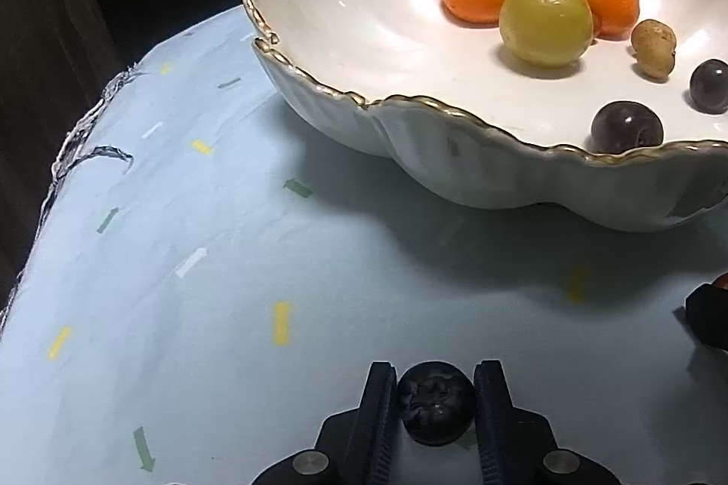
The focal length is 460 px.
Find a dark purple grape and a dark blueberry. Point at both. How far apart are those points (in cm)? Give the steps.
Dark purple grape: pixel (626, 124), depth ≈ 15.8 cm
Dark blueberry: pixel (437, 400), depth ≈ 11.4 cm
Gap in the image plane ≈ 11.2 cm
Depth gap = 15.8 − 11.4 = 4.4 cm
Straight-line distance = √(gap in the image plane² + depth gap²) = √(11.2² + 4.4²) = 12.0 cm
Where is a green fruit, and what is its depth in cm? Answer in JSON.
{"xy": [546, 26], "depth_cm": 19.2}
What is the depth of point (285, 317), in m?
0.142
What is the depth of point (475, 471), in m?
0.111
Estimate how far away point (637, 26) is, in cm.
22.0
